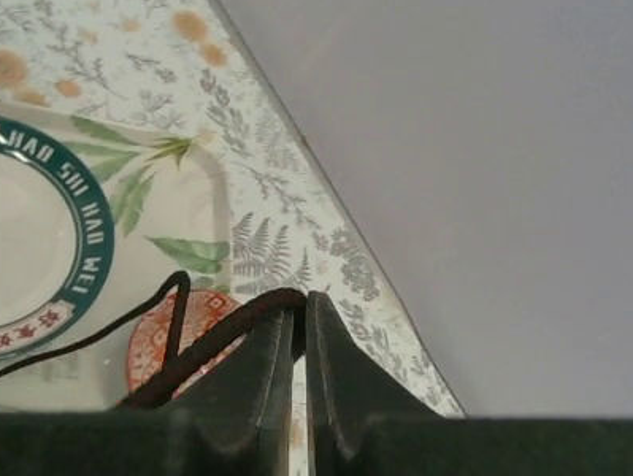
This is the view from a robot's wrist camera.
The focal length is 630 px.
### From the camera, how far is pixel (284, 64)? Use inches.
Around 27.0 inches

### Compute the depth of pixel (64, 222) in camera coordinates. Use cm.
Around 49.2 centimetres

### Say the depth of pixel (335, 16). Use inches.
Around 24.2 inches

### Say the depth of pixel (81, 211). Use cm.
Around 49.7 centimetres

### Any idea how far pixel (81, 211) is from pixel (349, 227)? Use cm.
Around 27.7 centimetres

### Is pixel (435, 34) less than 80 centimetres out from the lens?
Yep

